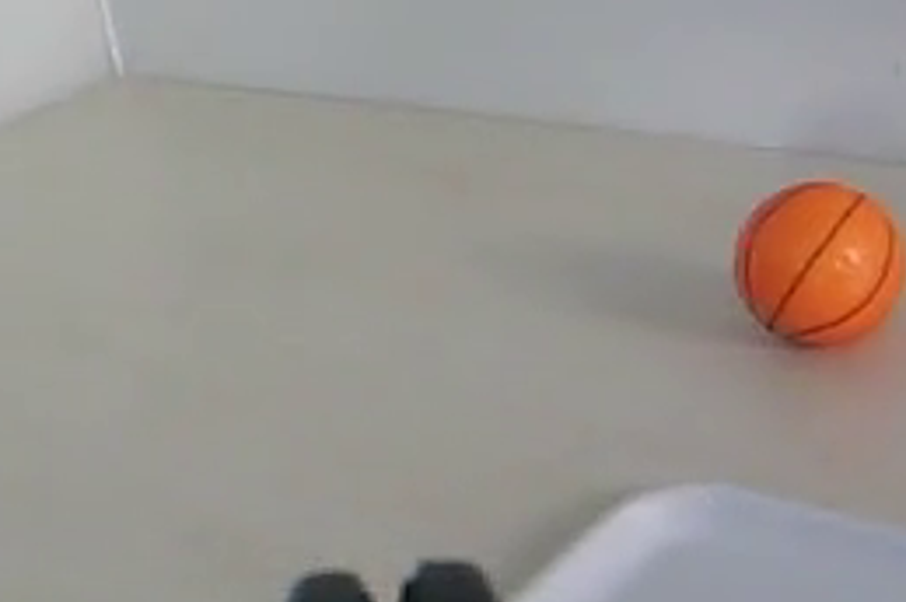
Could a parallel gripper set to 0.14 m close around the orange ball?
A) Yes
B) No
A
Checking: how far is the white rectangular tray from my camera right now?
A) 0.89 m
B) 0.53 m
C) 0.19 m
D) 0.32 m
B
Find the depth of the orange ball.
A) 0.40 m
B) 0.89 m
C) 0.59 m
C
